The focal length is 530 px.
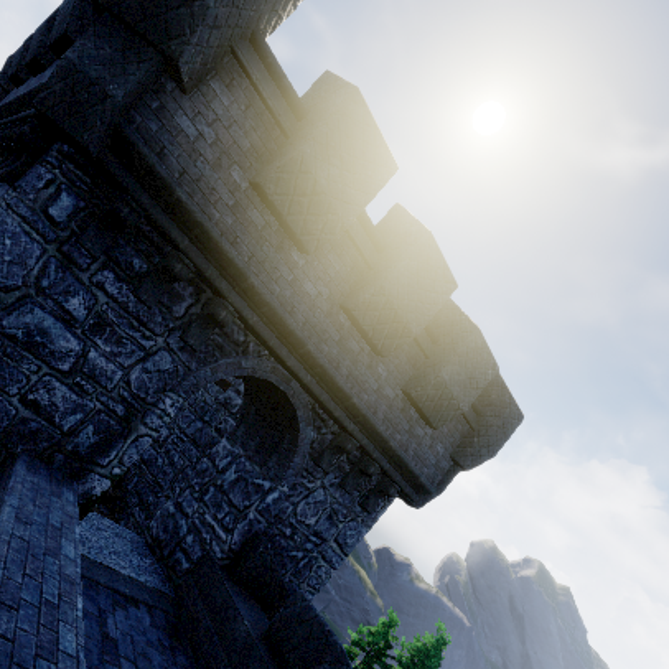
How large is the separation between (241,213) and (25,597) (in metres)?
5.23

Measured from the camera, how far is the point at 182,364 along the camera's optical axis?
25.7 ft

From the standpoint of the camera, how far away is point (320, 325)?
8.69 metres

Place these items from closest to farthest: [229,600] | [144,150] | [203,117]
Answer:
1. [144,150]
2. [203,117]
3. [229,600]

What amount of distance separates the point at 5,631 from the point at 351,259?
680cm

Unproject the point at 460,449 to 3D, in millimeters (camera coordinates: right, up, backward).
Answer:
(2770, -2613, -12127)

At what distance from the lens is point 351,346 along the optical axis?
9257 mm

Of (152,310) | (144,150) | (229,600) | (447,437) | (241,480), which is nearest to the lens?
(144,150)

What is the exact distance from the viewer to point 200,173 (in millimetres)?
6752

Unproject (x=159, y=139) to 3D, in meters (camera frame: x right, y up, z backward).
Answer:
(-2.12, 2.32, -6.32)

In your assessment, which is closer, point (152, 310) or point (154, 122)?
point (154, 122)

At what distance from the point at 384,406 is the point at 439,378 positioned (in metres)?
1.13

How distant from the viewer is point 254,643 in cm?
716

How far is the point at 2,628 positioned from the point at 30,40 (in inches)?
479

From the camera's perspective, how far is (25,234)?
608cm

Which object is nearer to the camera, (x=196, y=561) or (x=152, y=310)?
(x=152, y=310)

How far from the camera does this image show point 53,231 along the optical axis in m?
6.26

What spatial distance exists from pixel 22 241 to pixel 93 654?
16.7 feet

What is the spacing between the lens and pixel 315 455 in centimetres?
1018

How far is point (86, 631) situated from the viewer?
6.03 metres

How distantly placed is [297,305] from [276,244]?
1.05 m

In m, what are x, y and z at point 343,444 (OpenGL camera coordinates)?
(0.15, -2.13, -10.11)

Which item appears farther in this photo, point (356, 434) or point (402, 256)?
point (356, 434)
